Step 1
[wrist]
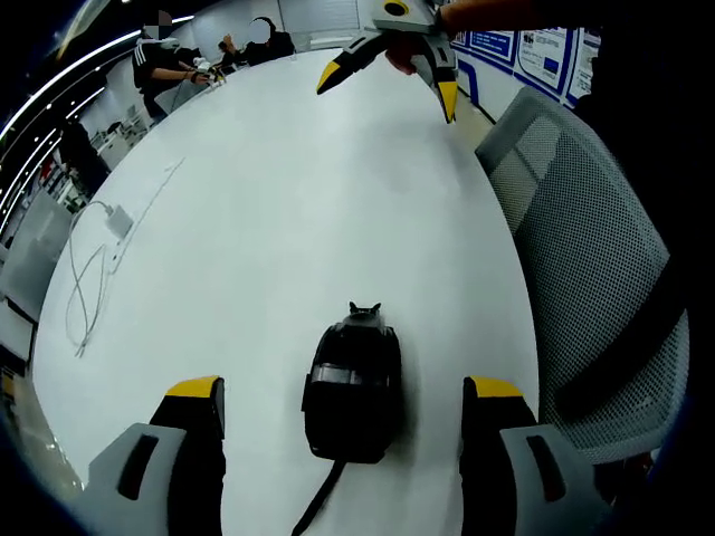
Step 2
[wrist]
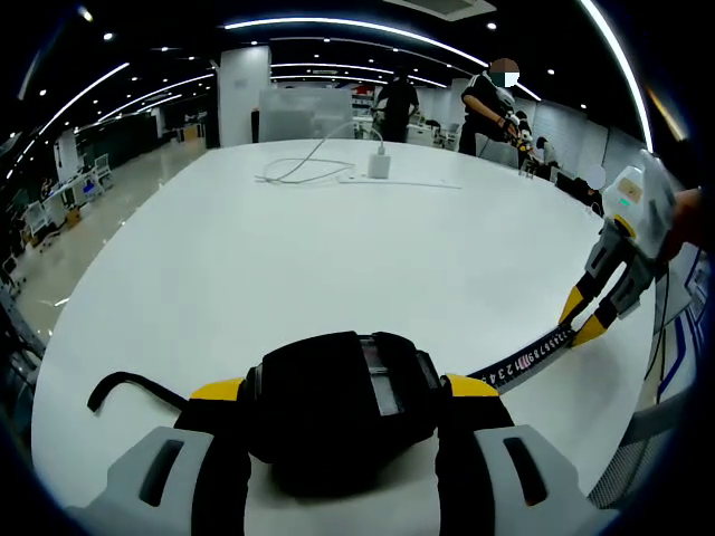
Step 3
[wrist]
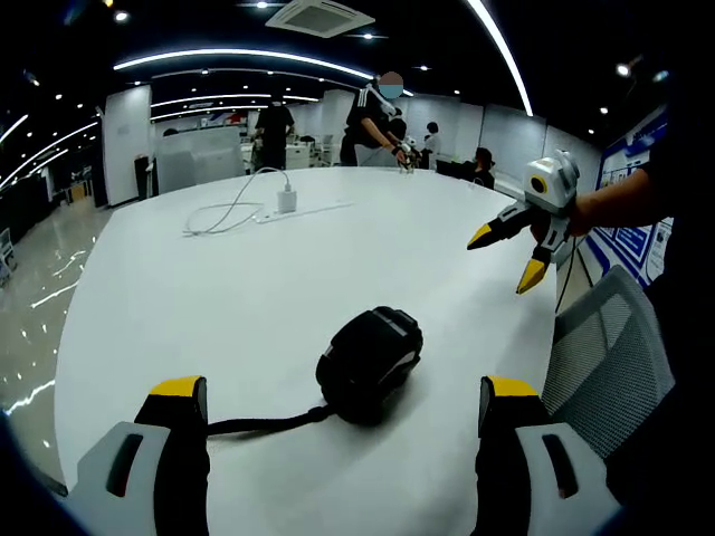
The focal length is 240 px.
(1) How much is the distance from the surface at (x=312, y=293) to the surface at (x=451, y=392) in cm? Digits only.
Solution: 21.4
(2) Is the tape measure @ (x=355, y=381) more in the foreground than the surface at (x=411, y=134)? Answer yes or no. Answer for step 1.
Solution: yes
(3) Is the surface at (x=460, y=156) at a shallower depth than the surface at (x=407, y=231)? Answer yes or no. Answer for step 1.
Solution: no
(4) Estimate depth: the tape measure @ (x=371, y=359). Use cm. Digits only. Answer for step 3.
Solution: 14.0
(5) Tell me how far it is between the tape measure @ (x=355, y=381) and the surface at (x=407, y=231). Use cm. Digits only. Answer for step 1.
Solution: 17.9
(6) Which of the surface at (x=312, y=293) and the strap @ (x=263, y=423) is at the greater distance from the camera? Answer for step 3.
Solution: surface at (x=312, y=293)
